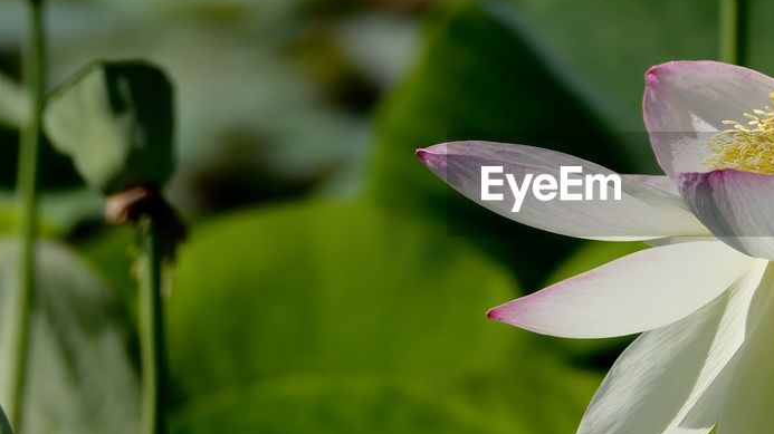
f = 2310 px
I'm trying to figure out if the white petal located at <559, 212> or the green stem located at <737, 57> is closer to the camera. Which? the white petal
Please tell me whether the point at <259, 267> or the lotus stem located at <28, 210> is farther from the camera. the point at <259, 267>
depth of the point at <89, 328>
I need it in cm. about 90.3 centimeters
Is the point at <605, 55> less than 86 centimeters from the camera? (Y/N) N
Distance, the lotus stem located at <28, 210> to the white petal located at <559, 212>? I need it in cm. about 30.6 centimeters
